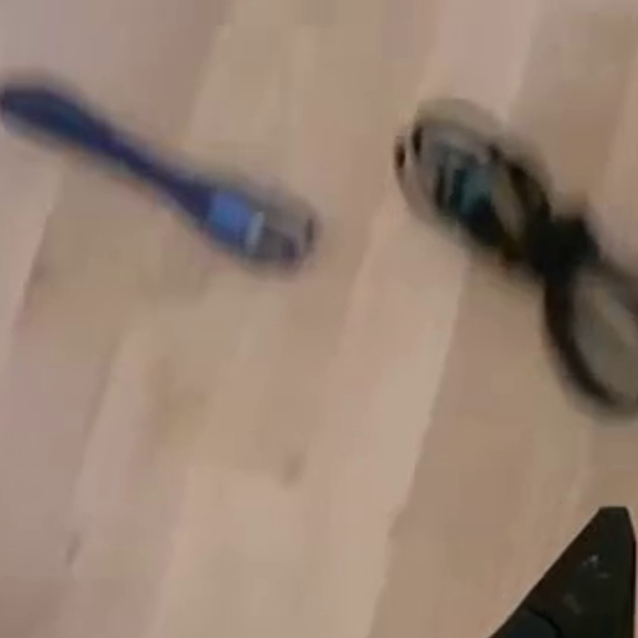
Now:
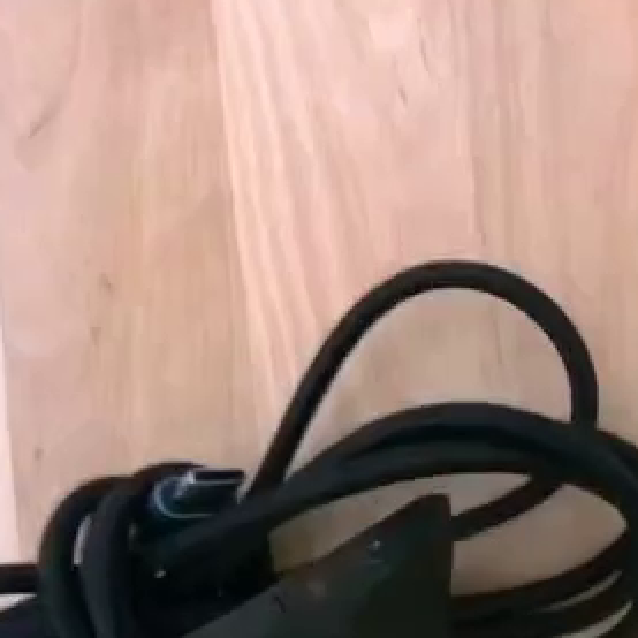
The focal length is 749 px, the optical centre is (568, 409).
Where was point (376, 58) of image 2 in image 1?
out of view
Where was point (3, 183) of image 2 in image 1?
[533, 63]
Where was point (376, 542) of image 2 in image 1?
on the gripper
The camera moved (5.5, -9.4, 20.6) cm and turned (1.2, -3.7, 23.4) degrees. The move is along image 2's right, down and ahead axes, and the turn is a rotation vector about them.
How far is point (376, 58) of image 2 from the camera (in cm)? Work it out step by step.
In image 1: out of view, so can't triangulate
Estimated depth ≈ 14.2 cm
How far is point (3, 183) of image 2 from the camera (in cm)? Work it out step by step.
In image 1: (533, 63)
Lens distortion: too large to triangulate
Estimated depth ≈ 14.4 cm
